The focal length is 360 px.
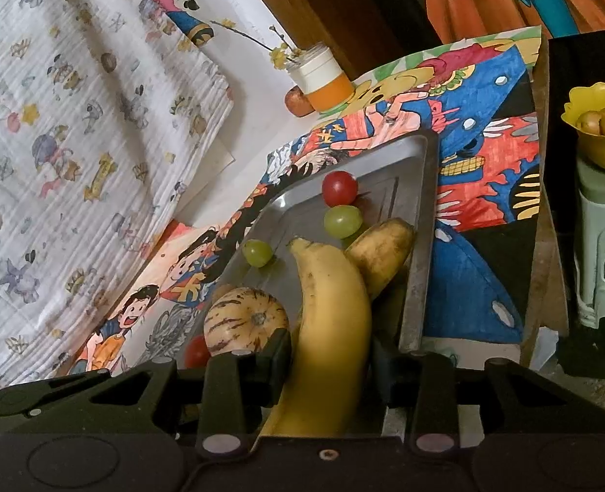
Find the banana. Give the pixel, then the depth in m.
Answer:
(332, 314), 0.123 m

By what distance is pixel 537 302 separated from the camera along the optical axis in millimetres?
136

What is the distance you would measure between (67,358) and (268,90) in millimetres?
586

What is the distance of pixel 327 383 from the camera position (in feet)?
0.365

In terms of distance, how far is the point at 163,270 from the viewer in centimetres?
49.3

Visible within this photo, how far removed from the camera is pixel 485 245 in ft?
0.572

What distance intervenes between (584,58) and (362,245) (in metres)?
0.688

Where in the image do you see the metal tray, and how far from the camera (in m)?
[419,224], 0.201 m

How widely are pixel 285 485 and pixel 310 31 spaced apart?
2.241 ft

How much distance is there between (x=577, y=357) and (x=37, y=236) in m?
0.968

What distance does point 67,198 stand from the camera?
1.359 feet

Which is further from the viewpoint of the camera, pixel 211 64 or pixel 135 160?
pixel 211 64

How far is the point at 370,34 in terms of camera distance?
2.138 feet

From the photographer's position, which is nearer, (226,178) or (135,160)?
(135,160)

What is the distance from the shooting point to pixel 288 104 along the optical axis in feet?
2.126

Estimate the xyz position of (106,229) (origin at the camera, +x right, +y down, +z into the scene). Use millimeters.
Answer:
(-272, -24, 453)

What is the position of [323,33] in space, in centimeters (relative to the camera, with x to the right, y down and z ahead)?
(3.1, -38.2, 57.4)

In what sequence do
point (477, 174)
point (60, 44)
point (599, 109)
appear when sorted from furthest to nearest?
point (599, 109)
point (60, 44)
point (477, 174)

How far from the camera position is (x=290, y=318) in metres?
0.241
